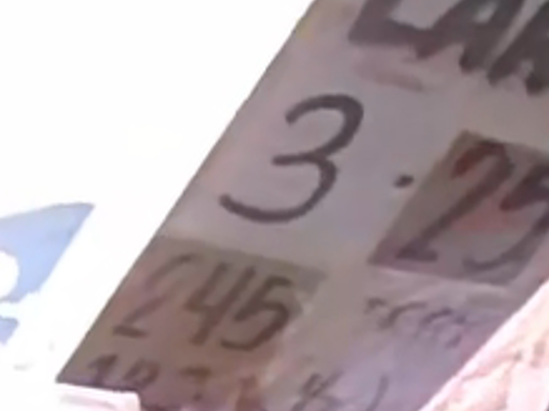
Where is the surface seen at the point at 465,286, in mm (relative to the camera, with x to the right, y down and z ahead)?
(48, 20, 375)

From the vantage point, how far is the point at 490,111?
33.0 cm

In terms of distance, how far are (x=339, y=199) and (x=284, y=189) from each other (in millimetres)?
14

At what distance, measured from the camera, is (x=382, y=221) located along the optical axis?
349 mm

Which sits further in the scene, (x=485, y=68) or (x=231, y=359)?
(x=231, y=359)

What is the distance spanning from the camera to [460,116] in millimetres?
329

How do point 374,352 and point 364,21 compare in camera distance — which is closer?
point 364,21

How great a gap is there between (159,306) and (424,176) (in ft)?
0.228

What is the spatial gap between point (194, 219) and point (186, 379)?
0.060 meters

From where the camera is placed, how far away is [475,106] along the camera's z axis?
1.074ft

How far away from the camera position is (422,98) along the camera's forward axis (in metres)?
0.322

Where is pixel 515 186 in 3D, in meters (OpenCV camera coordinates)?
(0.056, -0.004, 0.350)

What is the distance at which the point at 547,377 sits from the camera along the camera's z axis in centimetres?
44.9

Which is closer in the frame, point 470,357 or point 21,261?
point 470,357

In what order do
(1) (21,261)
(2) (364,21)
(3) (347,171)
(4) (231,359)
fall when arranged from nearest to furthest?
(2) (364,21) < (3) (347,171) < (4) (231,359) < (1) (21,261)

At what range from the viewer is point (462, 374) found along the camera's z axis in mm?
411

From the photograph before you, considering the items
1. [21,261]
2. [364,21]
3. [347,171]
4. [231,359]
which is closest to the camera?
[364,21]

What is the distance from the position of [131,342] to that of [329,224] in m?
0.058

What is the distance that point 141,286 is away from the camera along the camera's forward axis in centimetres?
34.8

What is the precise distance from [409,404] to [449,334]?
1.24 inches

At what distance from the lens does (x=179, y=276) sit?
0.348m

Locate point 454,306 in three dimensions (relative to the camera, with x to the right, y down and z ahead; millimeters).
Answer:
(46, 26, 381)
